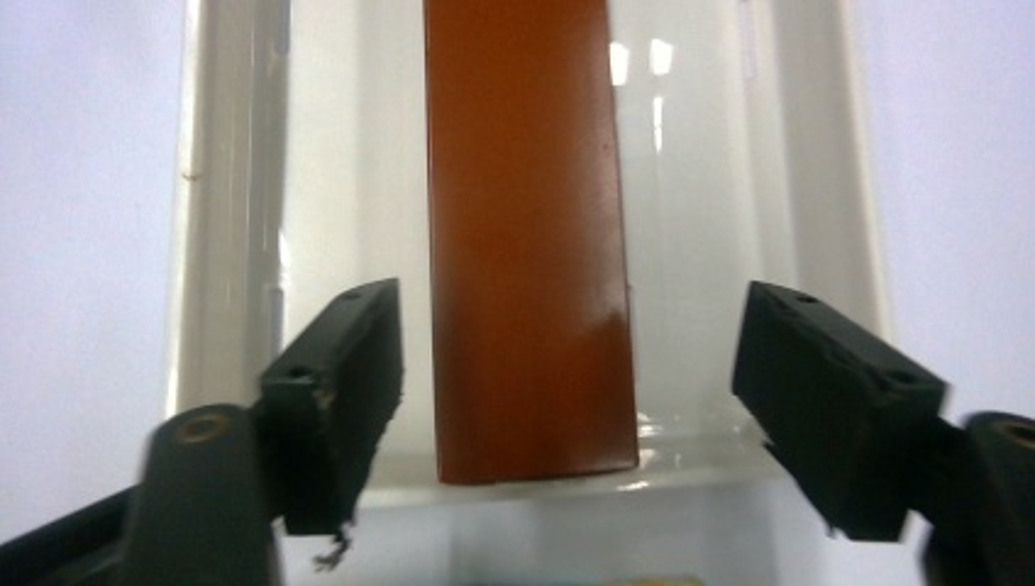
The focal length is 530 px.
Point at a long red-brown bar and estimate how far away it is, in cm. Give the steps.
Location: (533, 352)
Opposite edges: (433, 242), (621, 236)
Apparent size = sqrt((621 - 433)^2 + (242 - 236)^2) = 188 px
Physical size: about 4.6 cm
Distance from the camera = focal length * physical size / apparent size = 530 * 4.6 / 188 = 13.0 cm
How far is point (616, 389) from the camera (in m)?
0.127
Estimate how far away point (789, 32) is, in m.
0.195
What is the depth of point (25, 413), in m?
0.160
